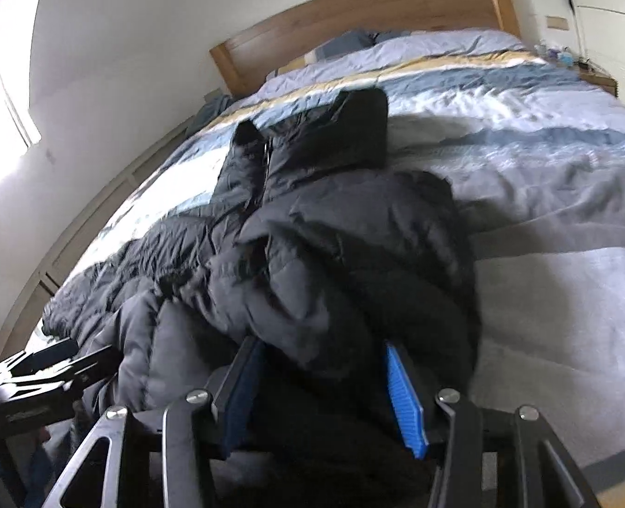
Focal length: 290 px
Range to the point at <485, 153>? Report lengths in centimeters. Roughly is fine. 31 centimeters.
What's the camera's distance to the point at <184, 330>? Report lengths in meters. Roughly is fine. 0.12 meters.
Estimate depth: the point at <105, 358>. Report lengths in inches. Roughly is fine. 5 inches.
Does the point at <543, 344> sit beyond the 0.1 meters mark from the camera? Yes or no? Yes.
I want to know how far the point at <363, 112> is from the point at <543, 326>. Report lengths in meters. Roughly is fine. 0.32 meters.
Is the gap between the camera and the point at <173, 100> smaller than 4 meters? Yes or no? Yes.
